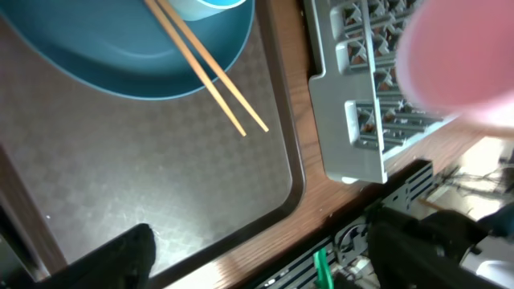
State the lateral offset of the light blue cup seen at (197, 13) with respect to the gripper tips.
54 mm to the left
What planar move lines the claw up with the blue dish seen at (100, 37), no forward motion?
144 mm to the left, 57 mm up
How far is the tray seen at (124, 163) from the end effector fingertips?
216 mm
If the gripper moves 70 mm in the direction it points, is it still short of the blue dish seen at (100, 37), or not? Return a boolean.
true
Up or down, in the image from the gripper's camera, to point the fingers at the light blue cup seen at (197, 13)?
up
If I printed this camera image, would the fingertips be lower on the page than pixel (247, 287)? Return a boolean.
false
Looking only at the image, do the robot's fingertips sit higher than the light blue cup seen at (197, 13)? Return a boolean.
false
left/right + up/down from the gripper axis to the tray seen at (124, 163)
136 mm to the left, 60 mm down
